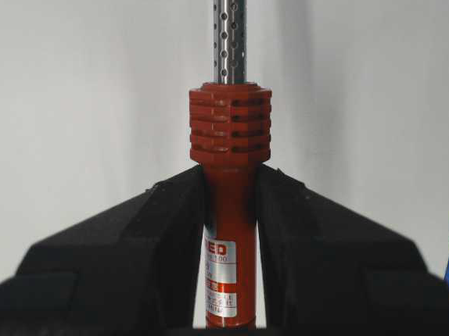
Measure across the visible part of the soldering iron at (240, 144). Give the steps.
True size ≈ 2.4 cm
Endpoints: (190, 144), (269, 144)
Size in pixels = 269 - 190 = 79 px
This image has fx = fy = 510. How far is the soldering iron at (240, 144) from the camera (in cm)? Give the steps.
Depth = focal length * true size / size in pixels = 510 * 2.4 / 79 = 15.5 cm
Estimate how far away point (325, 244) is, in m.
0.08
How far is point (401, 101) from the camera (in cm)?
22.0
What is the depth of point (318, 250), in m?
0.08
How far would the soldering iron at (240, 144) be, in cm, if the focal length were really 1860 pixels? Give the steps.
Depth = focal length * true size / size in pixels = 1860 * 2.4 / 79 = 56.5 cm
